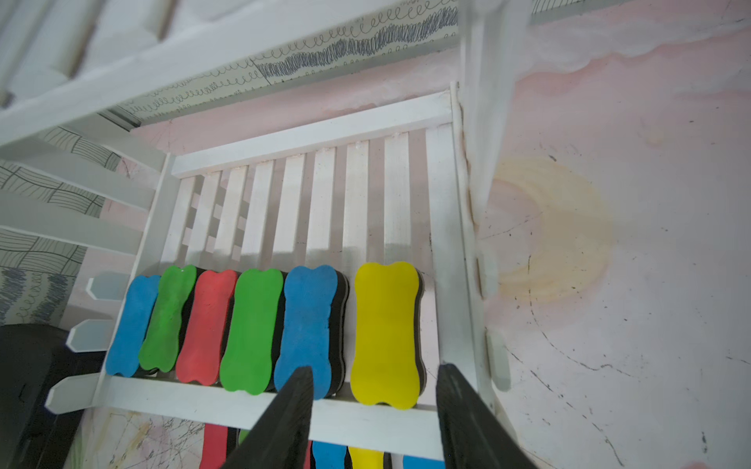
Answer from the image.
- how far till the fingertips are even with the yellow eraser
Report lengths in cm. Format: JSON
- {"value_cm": 4.5}
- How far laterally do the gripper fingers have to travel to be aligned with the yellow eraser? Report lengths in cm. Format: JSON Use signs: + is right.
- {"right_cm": 0.7}
